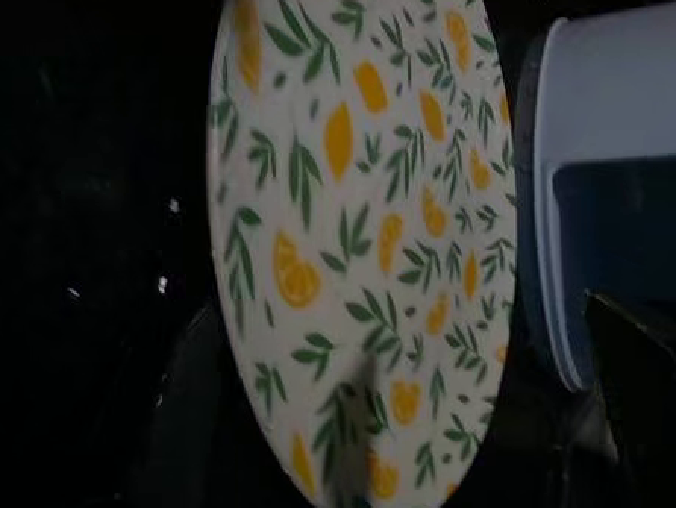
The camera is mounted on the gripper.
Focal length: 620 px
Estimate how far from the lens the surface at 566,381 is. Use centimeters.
33.6cm.
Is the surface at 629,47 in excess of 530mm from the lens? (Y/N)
N.
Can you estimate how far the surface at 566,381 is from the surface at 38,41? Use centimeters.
31.2cm.
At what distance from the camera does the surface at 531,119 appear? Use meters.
0.299m.
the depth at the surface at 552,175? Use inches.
11.3in.
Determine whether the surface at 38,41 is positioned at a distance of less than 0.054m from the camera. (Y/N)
N.
